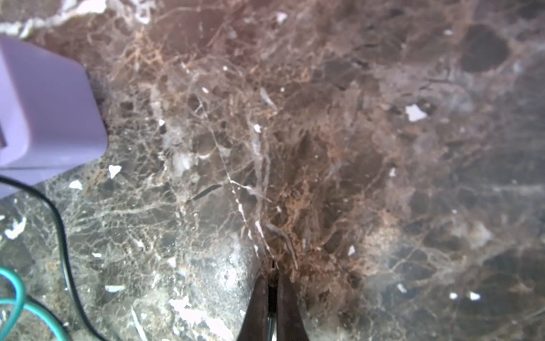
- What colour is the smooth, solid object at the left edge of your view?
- Light purple
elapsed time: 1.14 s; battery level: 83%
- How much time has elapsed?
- 1.14 s
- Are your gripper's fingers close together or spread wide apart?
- Close together
- Which one is closer to the lens, pixel (436,157) or pixel (128,326), in this image?
- pixel (436,157)
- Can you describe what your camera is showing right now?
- I'm looking down at a brown, marbled stone-like surface with white veins and flecks. Part of a smooth plastic-looking object is at the left edge, with cables below it in the lower left corner. The dark tips of my gripper are at the bottom of the view.
